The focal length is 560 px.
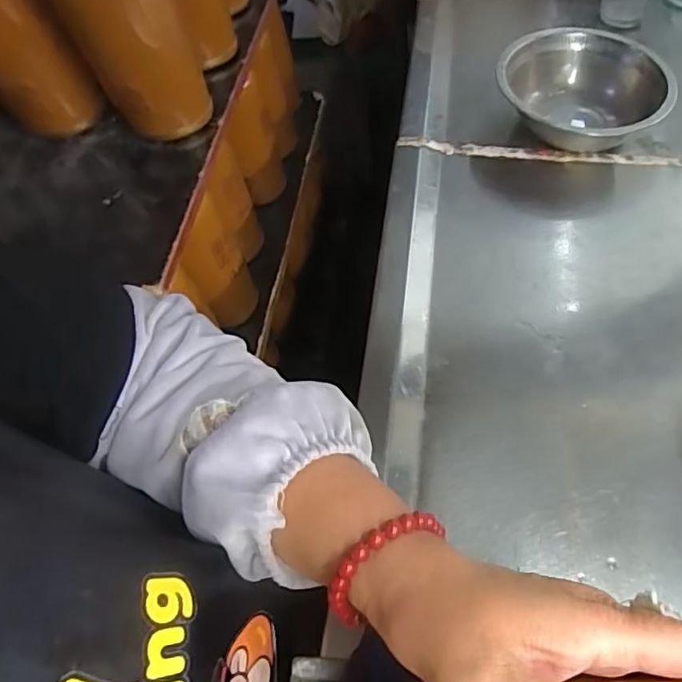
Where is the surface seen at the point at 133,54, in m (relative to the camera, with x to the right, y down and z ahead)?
(-0.156, -0.225, 0.493)

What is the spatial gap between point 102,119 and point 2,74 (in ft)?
0.27

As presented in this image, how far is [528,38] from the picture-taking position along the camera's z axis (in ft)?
1.79

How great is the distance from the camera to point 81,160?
0.56 m

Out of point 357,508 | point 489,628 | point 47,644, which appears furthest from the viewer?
point 357,508

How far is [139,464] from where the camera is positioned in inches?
11.71

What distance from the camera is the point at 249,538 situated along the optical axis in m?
0.25

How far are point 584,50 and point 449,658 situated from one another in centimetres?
59.0

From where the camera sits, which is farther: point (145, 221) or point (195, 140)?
point (195, 140)

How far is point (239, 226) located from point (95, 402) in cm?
41.8

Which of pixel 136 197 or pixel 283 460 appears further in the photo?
pixel 136 197

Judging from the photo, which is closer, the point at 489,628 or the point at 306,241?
the point at 489,628

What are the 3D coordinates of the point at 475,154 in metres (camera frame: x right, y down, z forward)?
(0.133, -0.179, 0.532)

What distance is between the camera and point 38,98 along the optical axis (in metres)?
0.57

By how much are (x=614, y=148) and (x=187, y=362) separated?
43.9 centimetres

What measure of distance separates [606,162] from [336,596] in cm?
47.1

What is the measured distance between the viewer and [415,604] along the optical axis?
0.631 feet

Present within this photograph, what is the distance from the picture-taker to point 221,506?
0.789 feet

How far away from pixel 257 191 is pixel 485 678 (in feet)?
2.20

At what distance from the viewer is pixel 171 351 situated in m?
0.31

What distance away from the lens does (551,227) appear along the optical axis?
1.740ft

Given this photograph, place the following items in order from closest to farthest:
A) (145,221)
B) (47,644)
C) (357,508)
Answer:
(47,644) < (357,508) < (145,221)

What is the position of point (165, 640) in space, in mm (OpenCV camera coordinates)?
(-65, 116, 228)
